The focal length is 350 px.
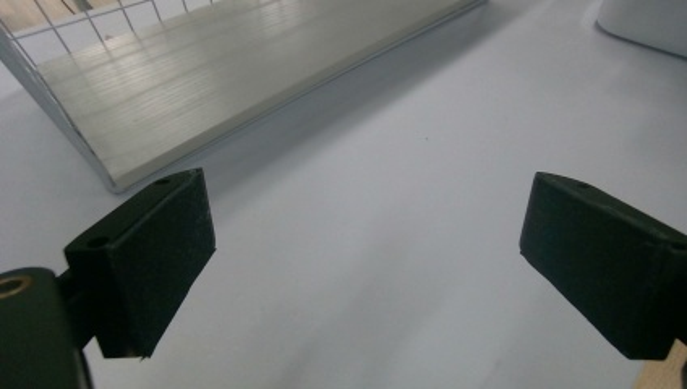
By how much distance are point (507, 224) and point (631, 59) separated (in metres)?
0.235

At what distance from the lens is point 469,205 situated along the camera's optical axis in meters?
0.207

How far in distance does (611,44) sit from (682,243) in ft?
1.152

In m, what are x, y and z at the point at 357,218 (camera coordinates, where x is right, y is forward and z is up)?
(0.009, 0.200, -0.014)

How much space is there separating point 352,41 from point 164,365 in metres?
0.257

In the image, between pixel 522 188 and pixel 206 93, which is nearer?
pixel 522 188

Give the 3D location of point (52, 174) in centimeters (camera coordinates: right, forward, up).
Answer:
(-17.9, 21.6, 1.2)

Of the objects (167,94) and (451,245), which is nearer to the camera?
(451,245)

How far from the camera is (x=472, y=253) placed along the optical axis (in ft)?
0.614

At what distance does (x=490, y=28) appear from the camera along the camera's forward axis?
33.4 centimetres

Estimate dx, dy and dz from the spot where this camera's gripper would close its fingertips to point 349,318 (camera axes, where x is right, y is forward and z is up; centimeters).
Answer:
(-0.7, 5.2, -5.2)

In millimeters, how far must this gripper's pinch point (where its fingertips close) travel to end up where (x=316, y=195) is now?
100

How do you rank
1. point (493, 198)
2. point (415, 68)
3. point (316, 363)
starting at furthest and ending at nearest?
point (415, 68) → point (493, 198) → point (316, 363)

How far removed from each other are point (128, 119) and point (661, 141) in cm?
36.3

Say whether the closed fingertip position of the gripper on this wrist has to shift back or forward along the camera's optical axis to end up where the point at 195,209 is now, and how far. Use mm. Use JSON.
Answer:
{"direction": "back", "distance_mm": 25}

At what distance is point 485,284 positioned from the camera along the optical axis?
0.579ft

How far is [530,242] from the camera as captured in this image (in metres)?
0.093

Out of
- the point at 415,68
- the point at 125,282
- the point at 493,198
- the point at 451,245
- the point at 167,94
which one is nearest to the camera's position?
the point at 125,282

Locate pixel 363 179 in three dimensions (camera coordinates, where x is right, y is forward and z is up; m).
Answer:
(0.014, 0.218, 0.009)

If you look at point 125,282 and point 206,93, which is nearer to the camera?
point 125,282

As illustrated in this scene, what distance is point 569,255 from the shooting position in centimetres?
8.1

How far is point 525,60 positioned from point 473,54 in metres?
0.044

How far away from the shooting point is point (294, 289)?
173 millimetres

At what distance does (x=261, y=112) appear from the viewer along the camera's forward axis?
24.5cm

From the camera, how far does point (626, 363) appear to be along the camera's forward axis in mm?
155

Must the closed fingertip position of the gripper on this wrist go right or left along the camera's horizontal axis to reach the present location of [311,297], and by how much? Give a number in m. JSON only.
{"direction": "left", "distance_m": 0.025}
